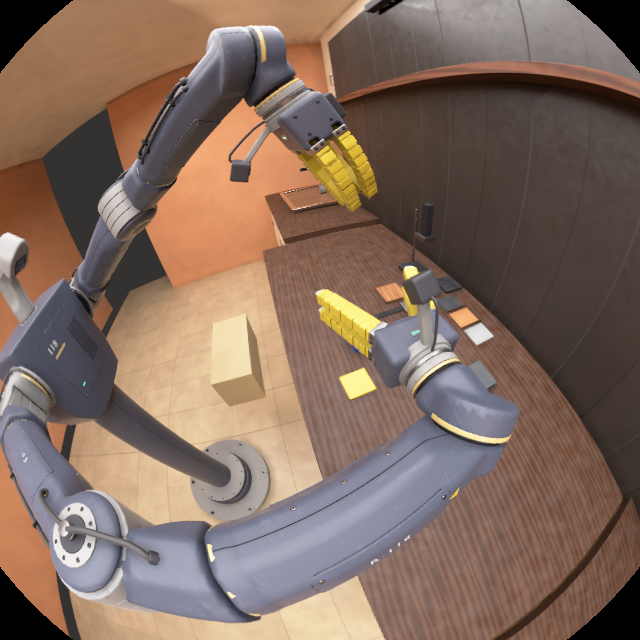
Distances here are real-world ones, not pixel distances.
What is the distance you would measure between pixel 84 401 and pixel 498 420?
763mm

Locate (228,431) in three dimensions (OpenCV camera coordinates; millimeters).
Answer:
(-624, 761, 1464)

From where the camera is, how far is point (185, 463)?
0.79 m

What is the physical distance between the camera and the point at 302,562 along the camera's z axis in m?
0.09

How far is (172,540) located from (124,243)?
1.665 ft

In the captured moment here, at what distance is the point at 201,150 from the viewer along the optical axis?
2.03 meters

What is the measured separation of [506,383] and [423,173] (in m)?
0.92

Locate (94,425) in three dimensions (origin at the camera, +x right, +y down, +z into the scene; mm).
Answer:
(-2178, 1019, 1471)

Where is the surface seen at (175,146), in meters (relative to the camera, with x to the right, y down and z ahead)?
(-0.184, -0.221, 0.216)

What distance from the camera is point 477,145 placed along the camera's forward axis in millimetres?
553

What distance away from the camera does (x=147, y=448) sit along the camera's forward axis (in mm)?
624

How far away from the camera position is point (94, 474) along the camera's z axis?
111.5cm

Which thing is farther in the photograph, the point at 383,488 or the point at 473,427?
the point at 473,427

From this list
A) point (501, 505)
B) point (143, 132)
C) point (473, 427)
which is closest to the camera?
point (473, 427)

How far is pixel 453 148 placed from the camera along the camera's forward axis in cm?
66.2

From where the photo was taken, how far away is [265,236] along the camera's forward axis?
2.97m

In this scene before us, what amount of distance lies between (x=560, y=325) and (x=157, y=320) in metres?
3.38

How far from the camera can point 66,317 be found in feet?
1.21

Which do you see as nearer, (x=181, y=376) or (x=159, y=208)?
(x=181, y=376)

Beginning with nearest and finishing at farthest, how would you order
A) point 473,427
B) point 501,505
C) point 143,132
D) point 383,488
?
1. point 383,488
2. point 473,427
3. point 501,505
4. point 143,132

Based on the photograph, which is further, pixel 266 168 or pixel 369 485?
pixel 266 168

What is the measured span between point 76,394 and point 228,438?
1.24 meters

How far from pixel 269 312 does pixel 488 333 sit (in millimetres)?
1960
